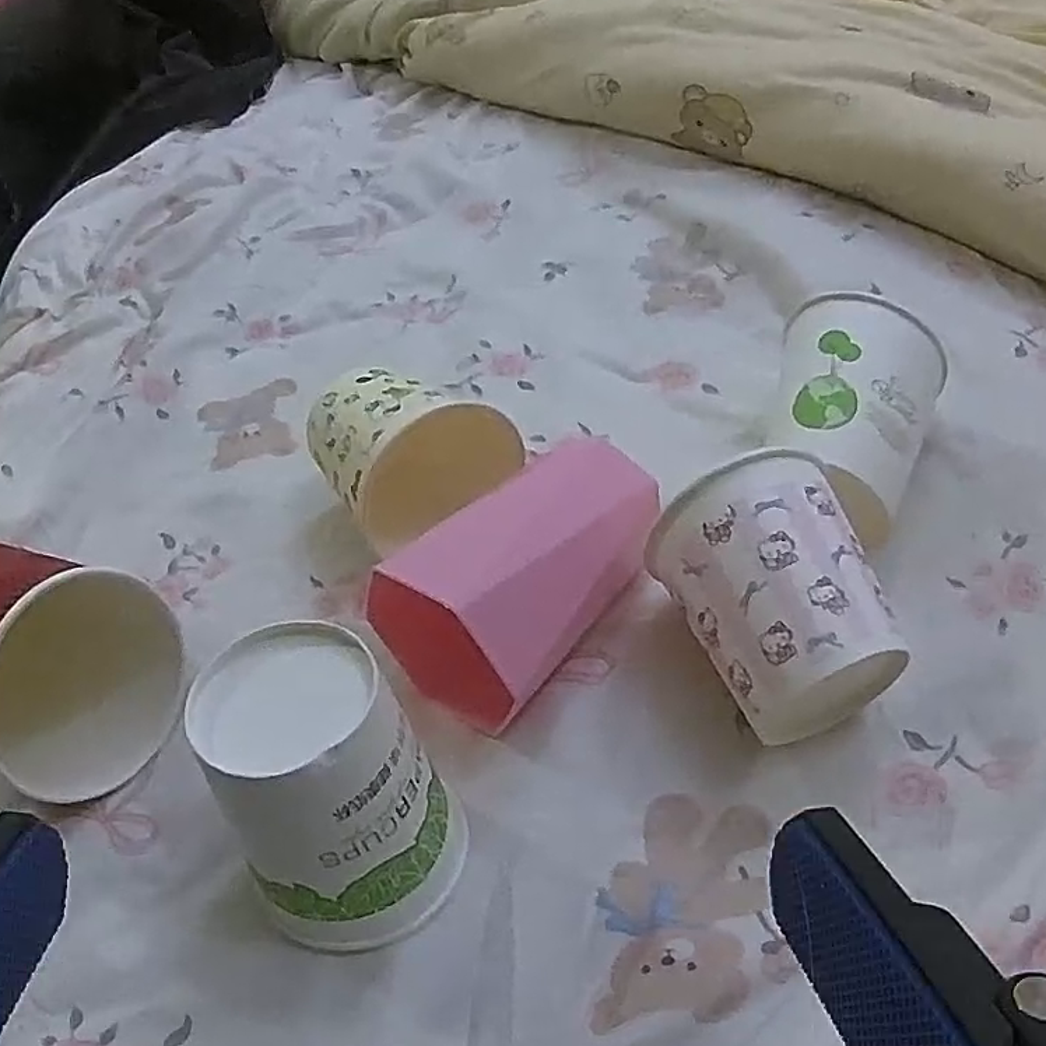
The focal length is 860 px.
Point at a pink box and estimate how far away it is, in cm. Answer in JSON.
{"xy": [502, 586], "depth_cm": 25.5}
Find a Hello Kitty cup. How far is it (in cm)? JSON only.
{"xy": [758, 548], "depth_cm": 23.5}
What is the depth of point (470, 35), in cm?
61.4
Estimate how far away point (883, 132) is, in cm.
37.7
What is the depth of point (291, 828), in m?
0.210
